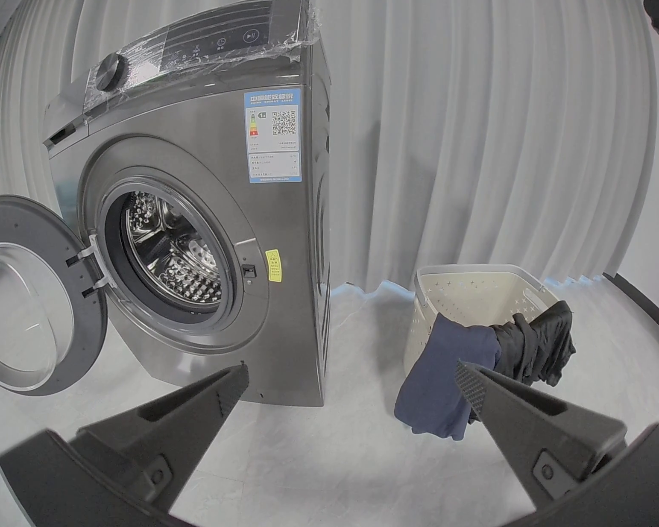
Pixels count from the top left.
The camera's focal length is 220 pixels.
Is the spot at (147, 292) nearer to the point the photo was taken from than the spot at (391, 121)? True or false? True.
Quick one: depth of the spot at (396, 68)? 574 mm.
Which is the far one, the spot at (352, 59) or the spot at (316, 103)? The spot at (352, 59).
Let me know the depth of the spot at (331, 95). 650 mm.
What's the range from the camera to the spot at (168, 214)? 637 mm.
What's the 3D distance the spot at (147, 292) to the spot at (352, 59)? 955 mm.
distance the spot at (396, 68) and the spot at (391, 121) 194 mm.
